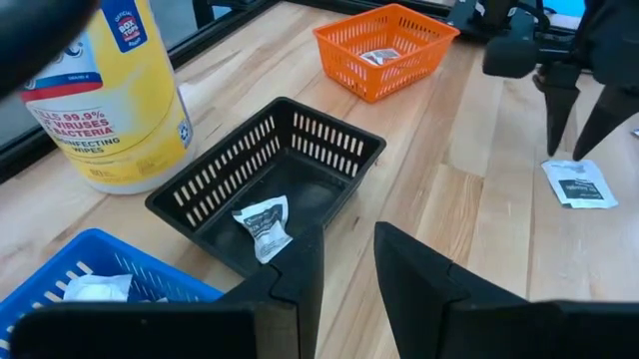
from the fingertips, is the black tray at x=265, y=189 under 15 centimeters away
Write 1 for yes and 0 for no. 0
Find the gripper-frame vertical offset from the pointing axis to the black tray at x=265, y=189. down 5.4 centimeters
